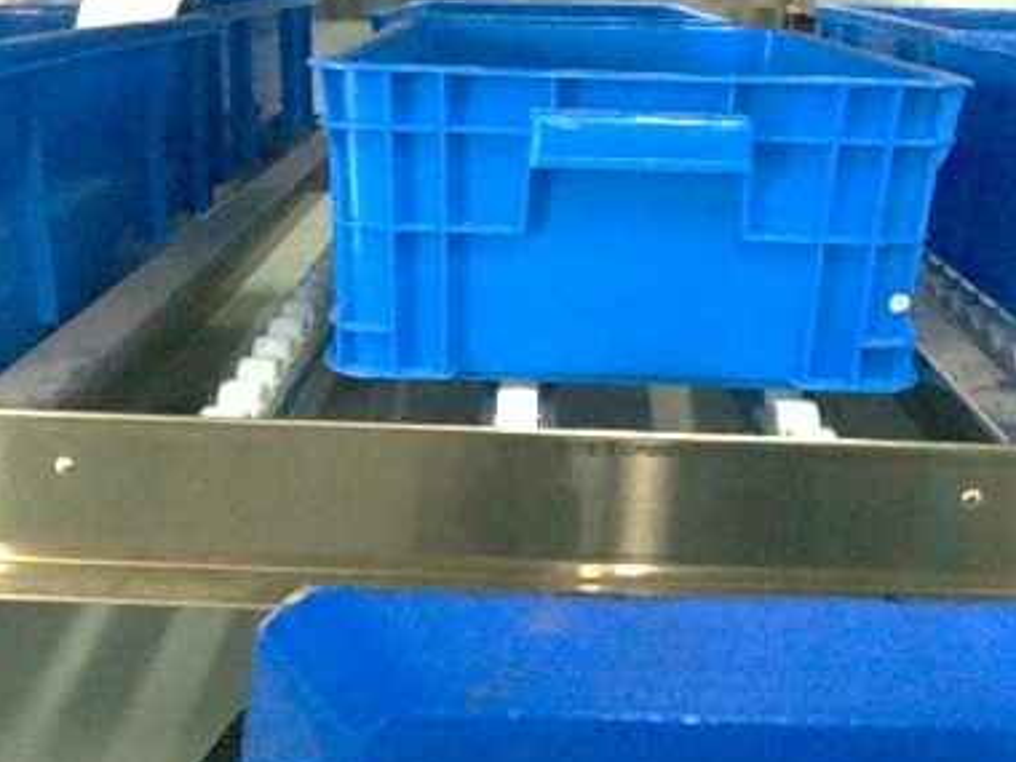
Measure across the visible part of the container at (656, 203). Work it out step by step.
True size ≈ 29.6 cm
Opposite edges: (331, 194), (925, 211)
Size in pixels = √((925 - 331)² + (211 - 194)²) = 594 px
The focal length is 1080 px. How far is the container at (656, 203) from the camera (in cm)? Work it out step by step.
Depth = focal length × true size / size in pixels = 1080 × 29.6 / 594 = 53.8 cm
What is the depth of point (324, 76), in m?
0.509
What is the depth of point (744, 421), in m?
0.589
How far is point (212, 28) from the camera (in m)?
0.859
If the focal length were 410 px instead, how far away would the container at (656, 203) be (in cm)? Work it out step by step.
Depth = focal length × true size / size in pixels = 410 × 29.6 / 594 = 20.4 cm
